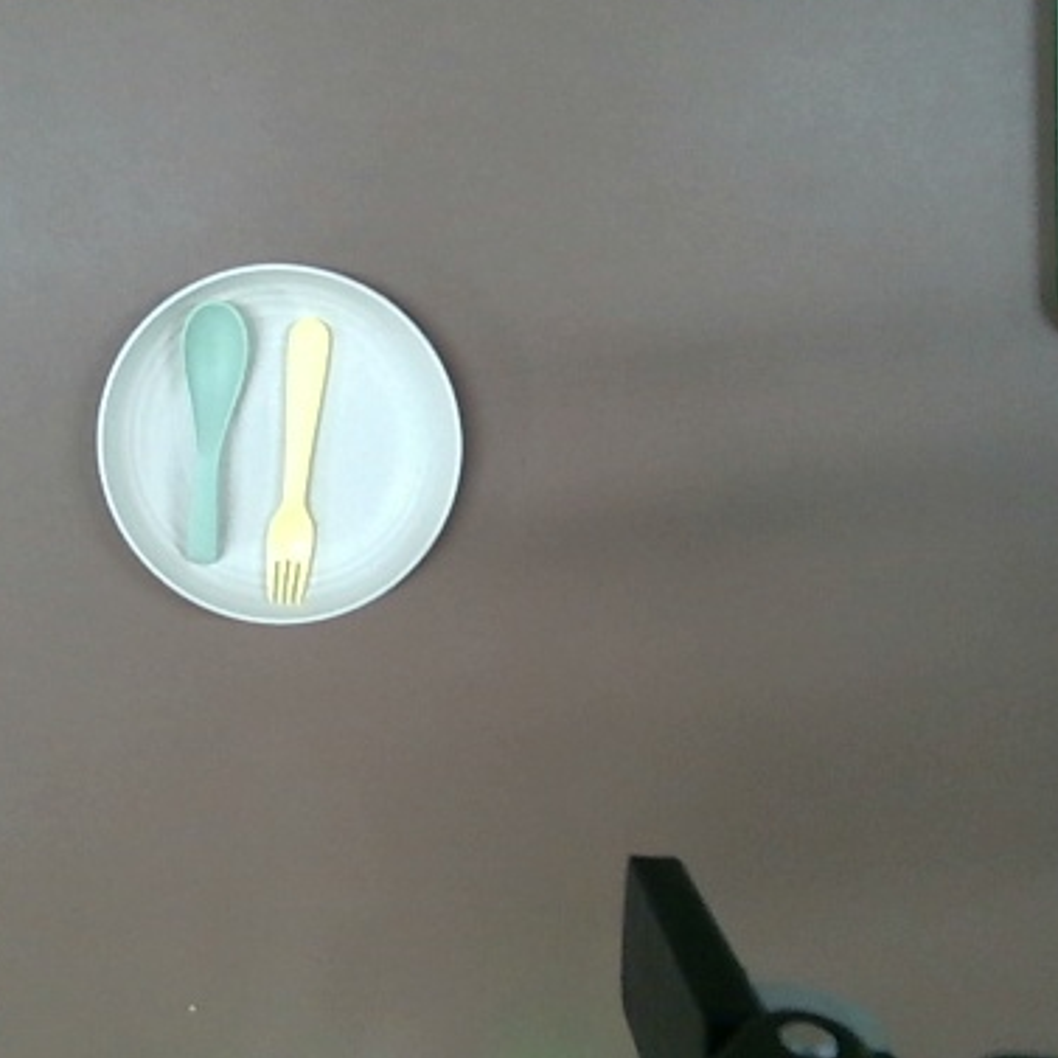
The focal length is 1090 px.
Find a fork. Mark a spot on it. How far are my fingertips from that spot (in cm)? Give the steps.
Where the fingertips would meet: pixel (305, 920), depth ≈ 16.4 cm
Fork: pixel (298, 456), depth ≈ 60.0 cm
Forward = object depth - fingertip depth = 60.0 - 16.4 = 43.6 cm
Right of the fingertips ≈ -3.1 cm
Down from the fingertips ≈ -9.1 cm
Distance = √(forward² + right² + down²) = √(43.6² + (-3.1)² + (-9.1)²) = 44.6 cm
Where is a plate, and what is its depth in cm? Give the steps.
Location: (394, 427)
Edges: (96, 444), (461, 444)
Size in the image = 461 - 96 = 365 px
Physical size ≈ 19.9 cm
Distance from the camera = focal length × physical size / size in the image = 1090 × 19.9 / 365 = 59.4 cm
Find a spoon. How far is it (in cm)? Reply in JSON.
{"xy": [209, 427], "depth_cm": 59.6}
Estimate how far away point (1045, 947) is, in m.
0.680
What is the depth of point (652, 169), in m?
0.579
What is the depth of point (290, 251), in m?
0.582
